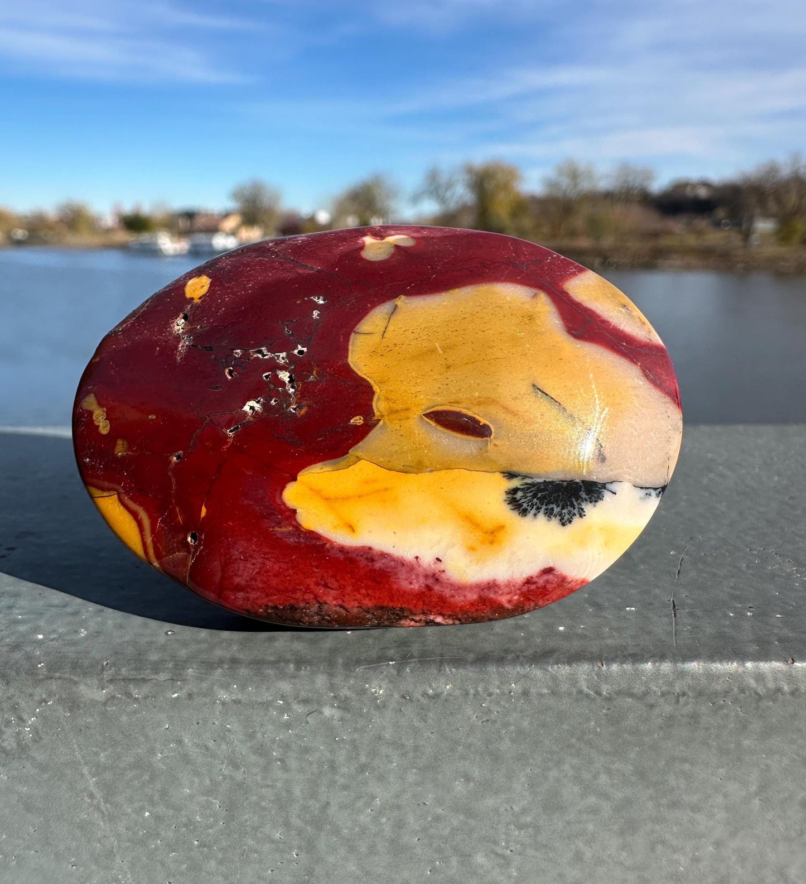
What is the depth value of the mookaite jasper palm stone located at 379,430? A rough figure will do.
12 cm
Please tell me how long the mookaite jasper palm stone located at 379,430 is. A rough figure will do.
6 cm
